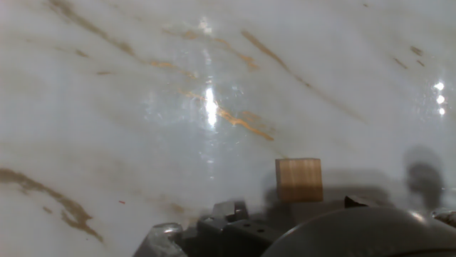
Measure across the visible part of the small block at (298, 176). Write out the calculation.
Physical span ≈ 3.0 cm
Edges: (298, 158), (300, 201)
Apparent span = √((300 − 298)² + (201 − 158)²) = 43 px
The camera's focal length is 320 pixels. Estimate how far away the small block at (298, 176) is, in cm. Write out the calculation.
Distance from the camera = focal length × physical span / apparent span = 320 × 3.0 / 43 = 22.3 cm
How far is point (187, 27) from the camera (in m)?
0.269
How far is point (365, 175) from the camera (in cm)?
26.0
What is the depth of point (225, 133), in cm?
26.3
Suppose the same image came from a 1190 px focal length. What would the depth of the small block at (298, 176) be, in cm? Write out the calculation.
Distance from the camera = focal length × physical span / apparent span = 1190 × 3.0 / 43 = 83.0 cm
